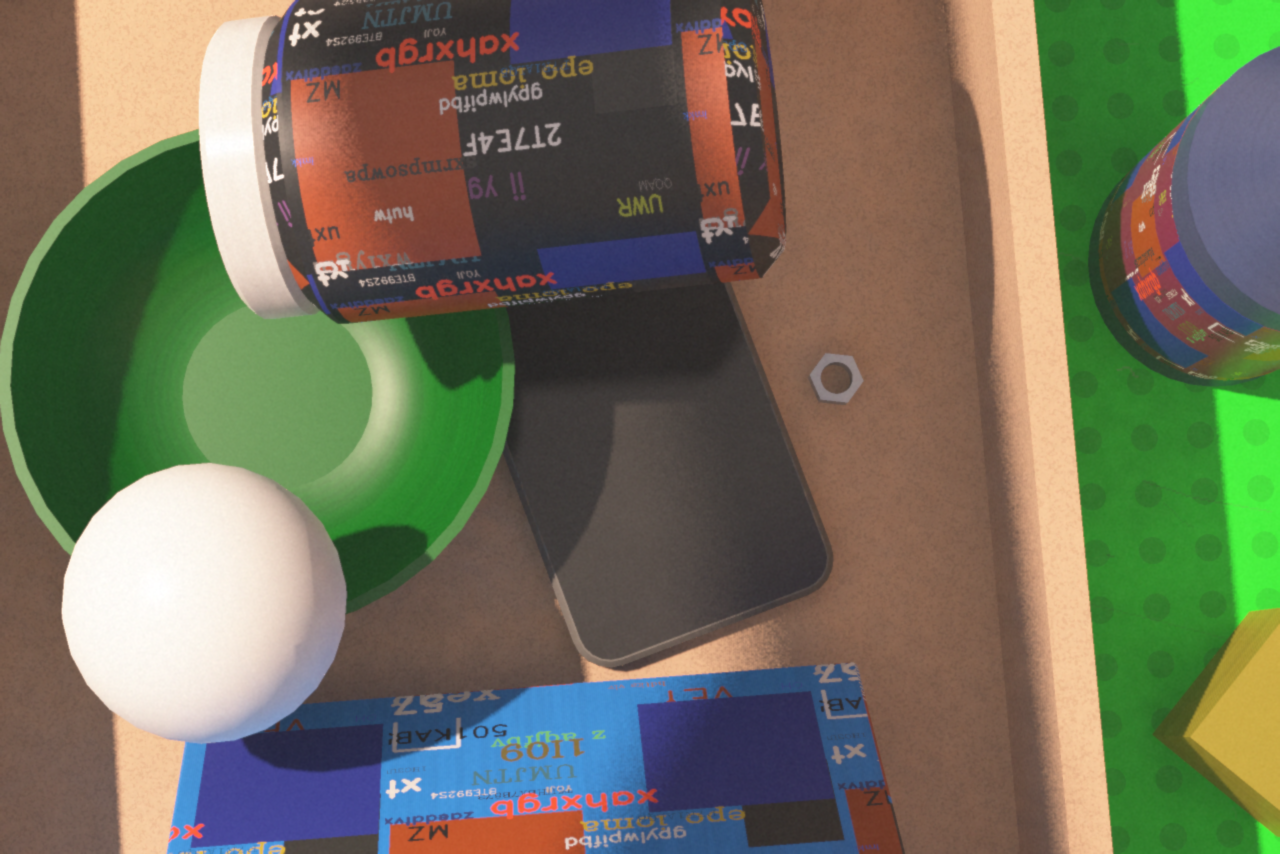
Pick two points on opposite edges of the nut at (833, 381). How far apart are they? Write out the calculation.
Real size ≈ 1.5 cm
Edge pixels: (819, 401), (852, 356)
Apparent size = √((852 - 819)² + (401 - 356)²) = 56 px
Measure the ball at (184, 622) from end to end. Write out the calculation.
Real size ≈ 6.5 cm
Edge pixels: (104, 703), (304, 503)
Apparent size = √((304 - 104)² + (703 - 503)²) = 283 px
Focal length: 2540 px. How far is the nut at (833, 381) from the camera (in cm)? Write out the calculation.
Distance from the camera = focal length · real size / apparent size = 2540 · 1.5 / 56 = 68.0 cm
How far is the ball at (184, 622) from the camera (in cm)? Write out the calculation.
Distance from the camera = focal length · real size / apparent size = 2540 · 6.5 / 283 = 58.3 cm
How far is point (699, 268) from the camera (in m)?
0.589
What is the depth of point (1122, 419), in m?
0.705
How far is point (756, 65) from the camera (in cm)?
57.7
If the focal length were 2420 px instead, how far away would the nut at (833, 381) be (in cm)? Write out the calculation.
Distance from the camera = focal length · real size / apparent size = 2420 · 1.5 / 56 = 64.8 cm
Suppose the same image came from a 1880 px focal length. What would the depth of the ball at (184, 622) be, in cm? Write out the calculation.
Distance from the camera = focal length · real size / apparent size = 1880 · 6.5 / 283 = 43.2 cm
